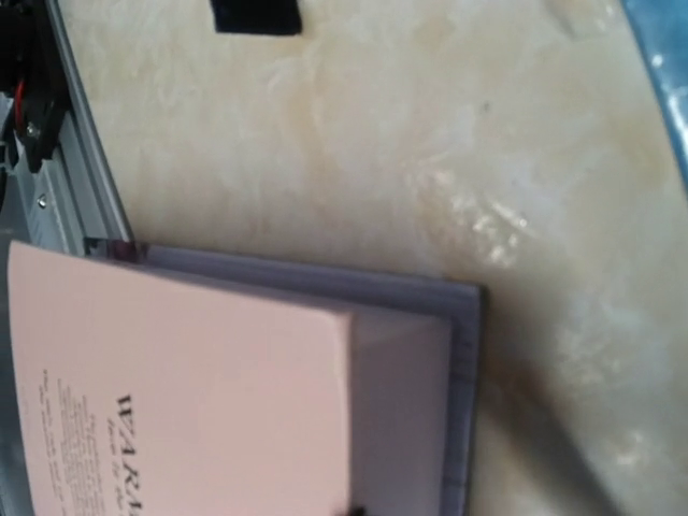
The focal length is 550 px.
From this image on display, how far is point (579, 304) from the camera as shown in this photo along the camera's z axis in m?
0.100

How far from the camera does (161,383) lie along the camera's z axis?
126mm

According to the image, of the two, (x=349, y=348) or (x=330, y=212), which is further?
(x=330, y=212)

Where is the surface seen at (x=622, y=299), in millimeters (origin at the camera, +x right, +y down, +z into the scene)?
(52, 8, 94)

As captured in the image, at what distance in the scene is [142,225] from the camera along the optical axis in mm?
231

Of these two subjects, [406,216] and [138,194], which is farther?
[138,194]

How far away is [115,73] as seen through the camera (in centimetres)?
25.2

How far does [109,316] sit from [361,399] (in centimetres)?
8.9

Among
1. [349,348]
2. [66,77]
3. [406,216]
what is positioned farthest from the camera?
[66,77]

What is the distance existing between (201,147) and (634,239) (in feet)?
0.490

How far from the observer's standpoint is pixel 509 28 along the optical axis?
10.7 centimetres

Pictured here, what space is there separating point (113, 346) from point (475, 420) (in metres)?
0.098

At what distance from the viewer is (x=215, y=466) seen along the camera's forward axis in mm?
112

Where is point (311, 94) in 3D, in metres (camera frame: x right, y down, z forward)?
(-0.008, -0.046, 0.151)

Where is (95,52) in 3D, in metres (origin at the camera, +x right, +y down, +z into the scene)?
(-0.132, -0.112, 0.272)

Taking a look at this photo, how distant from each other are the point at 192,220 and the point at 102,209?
90 millimetres

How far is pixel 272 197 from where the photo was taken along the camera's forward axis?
16.5cm

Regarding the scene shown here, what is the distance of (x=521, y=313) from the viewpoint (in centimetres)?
10.9

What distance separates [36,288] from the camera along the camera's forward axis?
0.197 metres

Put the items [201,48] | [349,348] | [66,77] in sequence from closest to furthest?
[349,348]
[201,48]
[66,77]

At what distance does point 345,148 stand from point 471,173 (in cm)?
3.9

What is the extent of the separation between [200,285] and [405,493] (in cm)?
6.0

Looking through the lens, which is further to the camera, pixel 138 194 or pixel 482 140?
pixel 138 194
